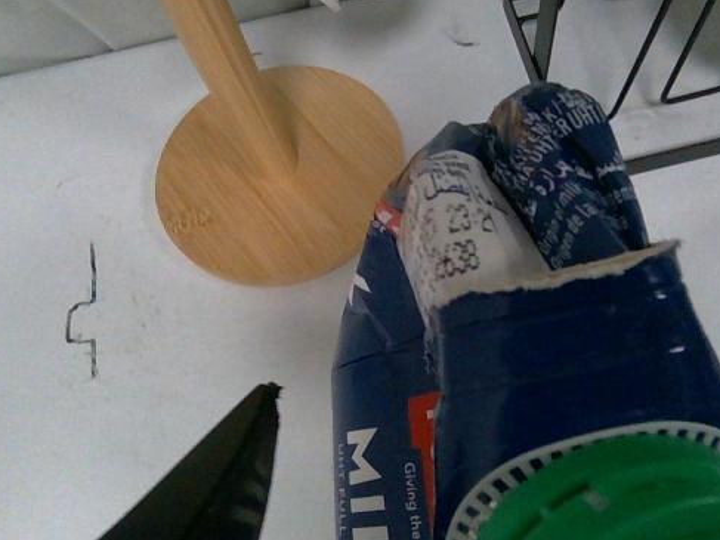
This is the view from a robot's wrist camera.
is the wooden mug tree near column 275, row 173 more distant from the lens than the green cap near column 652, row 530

Yes.

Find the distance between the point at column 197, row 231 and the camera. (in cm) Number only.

28.8

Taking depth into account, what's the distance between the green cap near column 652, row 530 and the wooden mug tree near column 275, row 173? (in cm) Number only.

25.9

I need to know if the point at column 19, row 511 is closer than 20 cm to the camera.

No.

